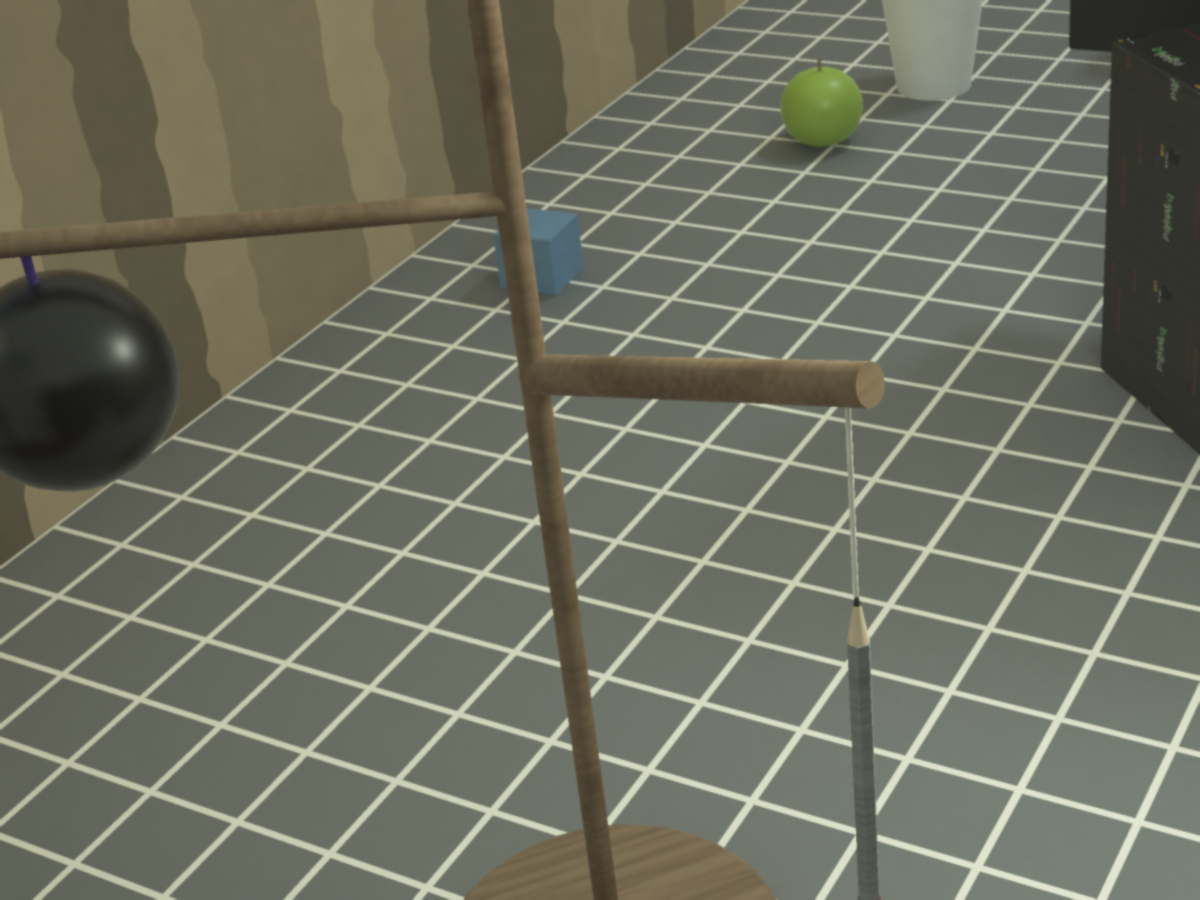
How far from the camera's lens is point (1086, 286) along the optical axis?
1231 millimetres

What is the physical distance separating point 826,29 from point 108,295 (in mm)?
1183

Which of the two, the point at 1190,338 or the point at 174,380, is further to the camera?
the point at 1190,338

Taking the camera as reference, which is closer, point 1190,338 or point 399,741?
point 399,741

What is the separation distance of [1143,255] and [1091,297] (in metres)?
0.16

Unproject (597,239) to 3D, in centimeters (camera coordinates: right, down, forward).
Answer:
(-0.2, -14.5, 136.2)

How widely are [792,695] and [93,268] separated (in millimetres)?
469

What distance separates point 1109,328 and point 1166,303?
0.233ft

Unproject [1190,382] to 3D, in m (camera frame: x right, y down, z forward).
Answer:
(0.313, -0.036, 1.046)

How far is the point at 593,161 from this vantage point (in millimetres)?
1478

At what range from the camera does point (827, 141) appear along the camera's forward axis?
4.721ft

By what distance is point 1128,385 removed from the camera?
111.4 centimetres

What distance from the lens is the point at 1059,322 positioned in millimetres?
1195

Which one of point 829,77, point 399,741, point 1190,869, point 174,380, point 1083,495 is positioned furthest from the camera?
point 829,77

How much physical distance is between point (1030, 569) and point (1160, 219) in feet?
0.67

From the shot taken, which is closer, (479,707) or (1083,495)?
(479,707)

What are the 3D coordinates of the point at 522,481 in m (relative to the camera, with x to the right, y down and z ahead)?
(-0.043, 0.018, 1.103)

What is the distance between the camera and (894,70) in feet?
5.01

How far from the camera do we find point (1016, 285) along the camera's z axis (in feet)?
4.07

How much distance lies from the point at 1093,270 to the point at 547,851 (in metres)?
0.61

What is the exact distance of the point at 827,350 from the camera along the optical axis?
1195 mm

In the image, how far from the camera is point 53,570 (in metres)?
1.07

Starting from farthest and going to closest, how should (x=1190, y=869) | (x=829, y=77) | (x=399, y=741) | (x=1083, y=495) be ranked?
(x=829, y=77) > (x=1083, y=495) > (x=399, y=741) > (x=1190, y=869)
